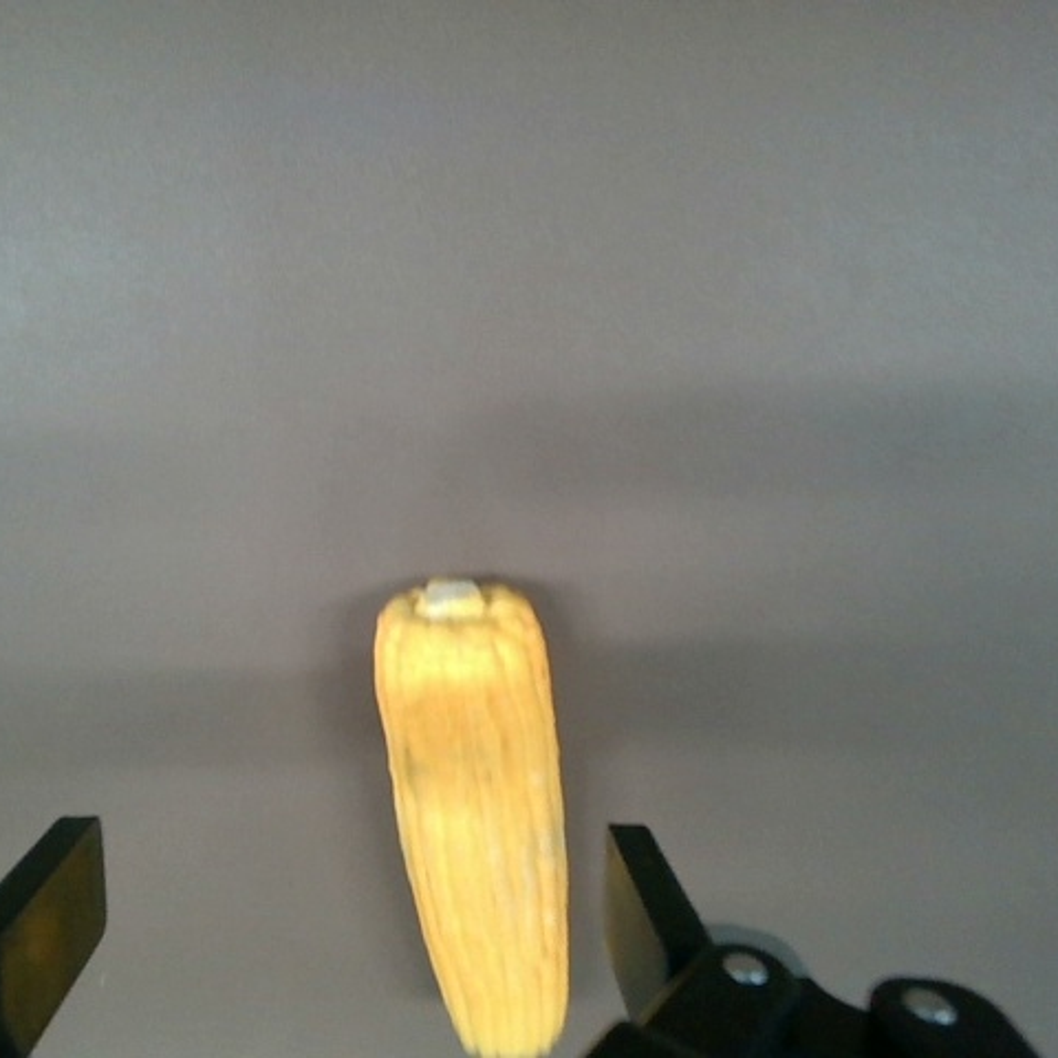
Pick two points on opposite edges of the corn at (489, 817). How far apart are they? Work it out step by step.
Physical size ≈ 4.7 cm
Opposite edges: (401, 828), (560, 809)
Apparent size = √((560 − 401)² + (828 − 809)²) = 160 px
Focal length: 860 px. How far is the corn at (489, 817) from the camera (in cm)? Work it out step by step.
Distance from the camera = focal length × physical size ÷ apparent size = 860 × 4.7 ÷ 160 = 25.3 cm
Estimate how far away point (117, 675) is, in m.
0.282
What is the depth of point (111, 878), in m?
0.300
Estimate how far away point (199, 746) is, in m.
0.286
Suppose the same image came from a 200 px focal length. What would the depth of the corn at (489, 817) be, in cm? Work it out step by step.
Distance from the camera = focal length × physical size ÷ apparent size = 200 × 4.7 ÷ 160 = 5.9 cm
